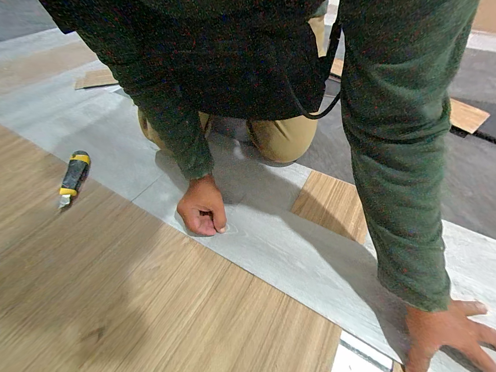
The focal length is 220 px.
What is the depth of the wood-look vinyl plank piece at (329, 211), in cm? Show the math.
Opposite edges: (295, 200), (367, 233)
Real span across the view: about 17.5 cm
Span in the image = sqrt((367 - 295)^2 + (233 - 200)^2) = 79 px
Distance from the camera = focal length * real span / span in the image = 220 * 17.5 / 79 = 48.7 cm
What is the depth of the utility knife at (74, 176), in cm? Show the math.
Opposite edges: (84, 151), (64, 210)
Real span across the view: about 14.4 cm
Span in the image = sqrt((84 - 64)^2 + (210 - 151)^2) = 62 px
Distance from the camera = focal length * real span / span in the image = 220 * 14.4 / 62 = 51.1 cm
